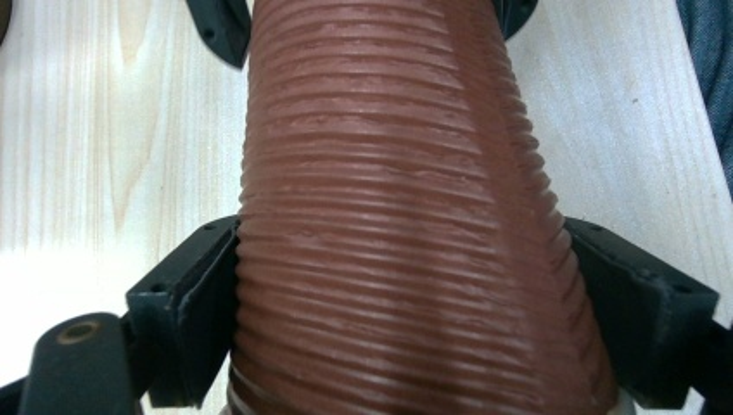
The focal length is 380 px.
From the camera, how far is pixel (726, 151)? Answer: Approx. 18.5 centimeters.
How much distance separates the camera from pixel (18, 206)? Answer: Approx. 18.9 centimeters.
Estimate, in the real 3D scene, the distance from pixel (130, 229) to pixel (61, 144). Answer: Approx. 6.3 centimeters.
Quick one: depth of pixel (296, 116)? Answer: Approx. 6.8 centimeters.
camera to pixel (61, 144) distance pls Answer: Approx. 19.1 centimeters.
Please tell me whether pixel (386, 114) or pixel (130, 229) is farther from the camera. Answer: Pixel (130, 229).
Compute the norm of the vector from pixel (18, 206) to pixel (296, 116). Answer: Approx. 20.4 centimeters.
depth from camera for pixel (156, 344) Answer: Approx. 6.2 centimeters.
